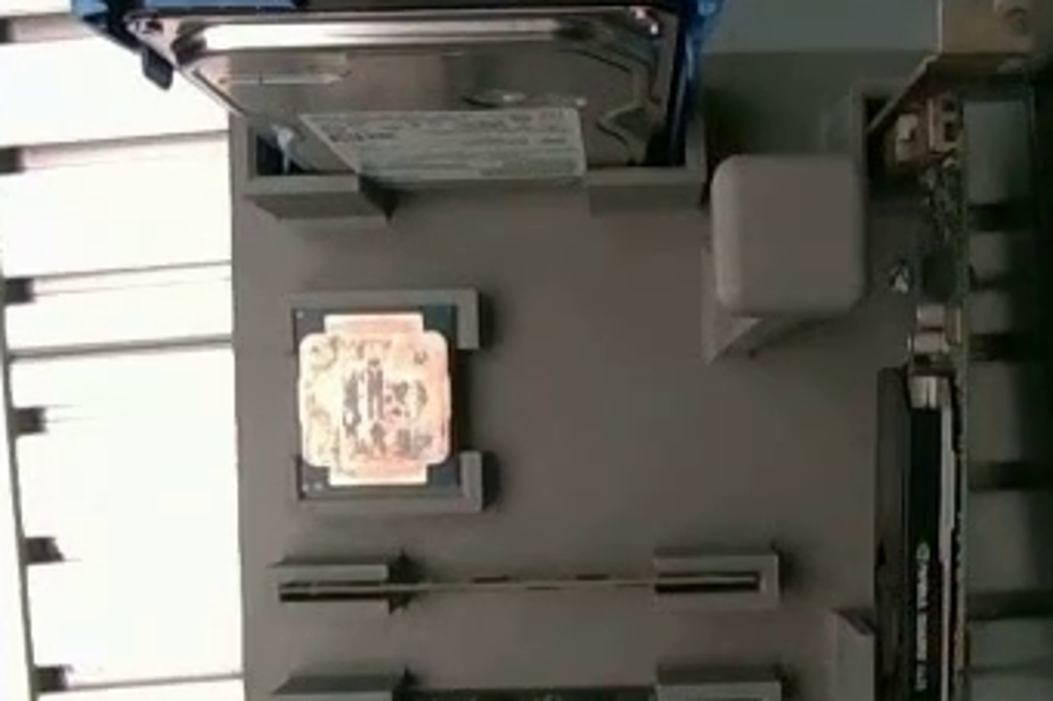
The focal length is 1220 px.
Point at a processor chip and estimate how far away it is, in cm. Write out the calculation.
Position in the image: (375, 384)
Edge pixels: (375, 313), (375, 486)
Size in pixels = 486 − 313 = 173 px
Real size ≈ 5.0 cm
Distance = focal length × real size / size in pixels = 1220 × 5.0 / 173 = 35.3 cm
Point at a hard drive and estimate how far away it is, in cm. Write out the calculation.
Position in the image: (409, 54)
Edge pixels: (114, 38), (701, 42)
Size in pixels = √((701 − 114)² + (42 − 38)²) = 587 px
Real size ≈ 11.2 cm
Distance = focal length × real size / size in pixels = 1220 × 11.2 / 587 = 23.3 cm
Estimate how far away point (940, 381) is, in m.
0.30
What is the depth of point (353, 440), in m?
0.35
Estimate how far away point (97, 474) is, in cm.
37.2
